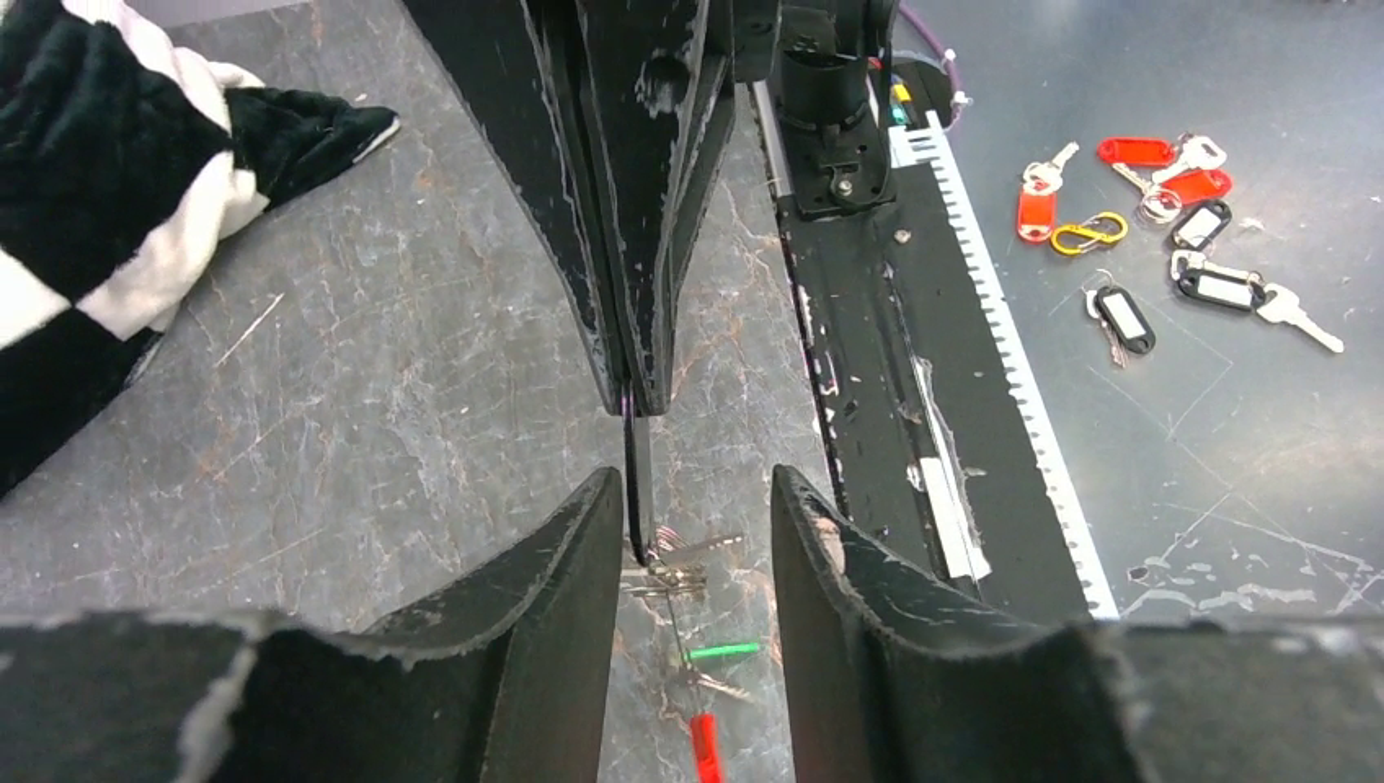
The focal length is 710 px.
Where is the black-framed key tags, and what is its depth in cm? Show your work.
Position in the image: (1123, 318)
Endpoints: (1100, 287), (1150, 350)
Span in pixels = √((1150 − 1100)² + (350 − 287)²) = 80 px
Physical span ≈ 4.8 cm
Distance = focal length × physical span ÷ span in pixels = 710 × 4.8 ÷ 80 = 42.6 cm
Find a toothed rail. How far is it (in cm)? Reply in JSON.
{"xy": [1009, 349], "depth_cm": 43.6}
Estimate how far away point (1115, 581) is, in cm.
37.1
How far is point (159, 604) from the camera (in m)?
0.43
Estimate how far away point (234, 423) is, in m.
0.48
